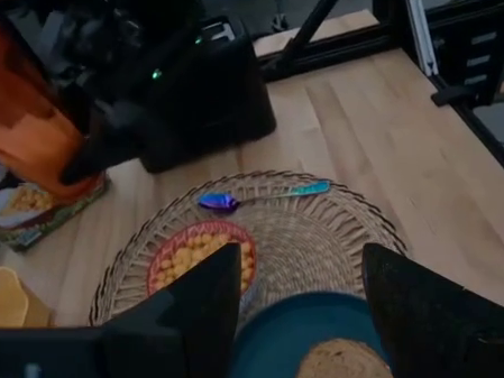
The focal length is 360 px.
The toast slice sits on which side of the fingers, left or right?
Right
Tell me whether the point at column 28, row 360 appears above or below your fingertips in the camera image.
Below
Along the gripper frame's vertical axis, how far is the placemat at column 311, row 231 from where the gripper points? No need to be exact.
Down 5 in
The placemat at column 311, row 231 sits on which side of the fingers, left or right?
Right
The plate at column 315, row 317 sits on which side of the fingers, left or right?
Right
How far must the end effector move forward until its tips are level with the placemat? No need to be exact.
12 in
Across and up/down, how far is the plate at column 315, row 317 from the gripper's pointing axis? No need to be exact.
Right 1 in, then down 7 in
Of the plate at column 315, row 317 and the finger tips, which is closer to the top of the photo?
The finger tips
